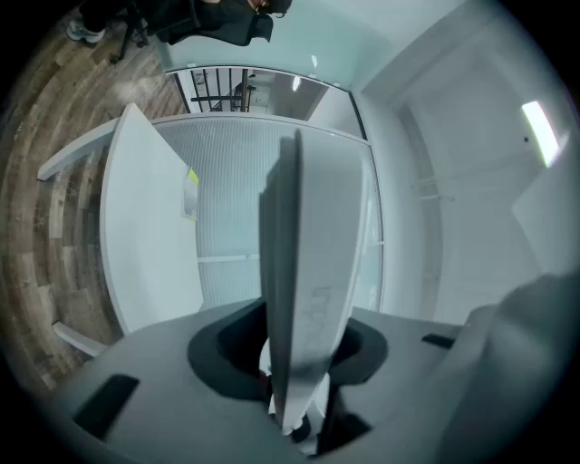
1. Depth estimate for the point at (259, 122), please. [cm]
54.0 centimetres
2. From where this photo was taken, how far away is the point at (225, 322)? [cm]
6.3 centimetres
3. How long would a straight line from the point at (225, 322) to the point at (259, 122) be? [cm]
75.2 centimetres
